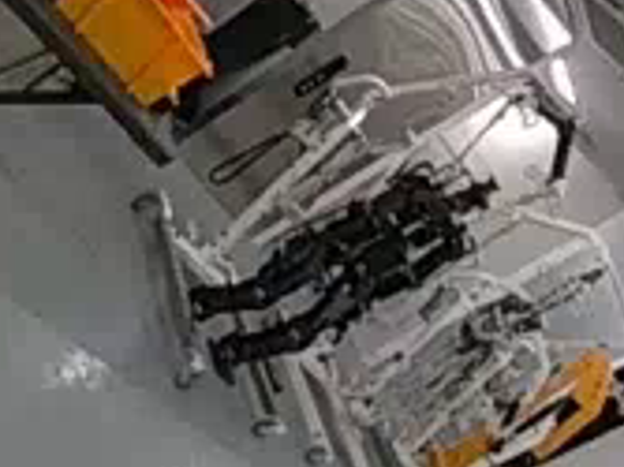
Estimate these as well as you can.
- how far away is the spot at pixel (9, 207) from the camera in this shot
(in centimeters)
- ~256.1 cm.
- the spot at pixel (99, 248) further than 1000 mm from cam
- Yes.
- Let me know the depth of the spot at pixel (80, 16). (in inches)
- ~56.9 in.
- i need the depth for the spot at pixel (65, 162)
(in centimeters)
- ~322.0 cm.
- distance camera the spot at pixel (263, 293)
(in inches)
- ~129.7 in.
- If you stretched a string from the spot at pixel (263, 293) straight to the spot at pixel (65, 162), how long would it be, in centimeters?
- ~96.4 cm.
